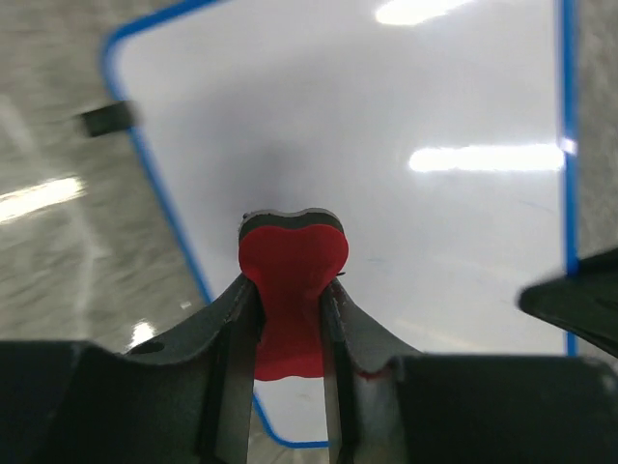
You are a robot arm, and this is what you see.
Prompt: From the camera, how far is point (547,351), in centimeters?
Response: I'd say 21.3 centimetres.

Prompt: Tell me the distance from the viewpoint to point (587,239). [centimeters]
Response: Looks like 48.2 centimetres.

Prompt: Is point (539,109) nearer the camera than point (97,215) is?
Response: yes

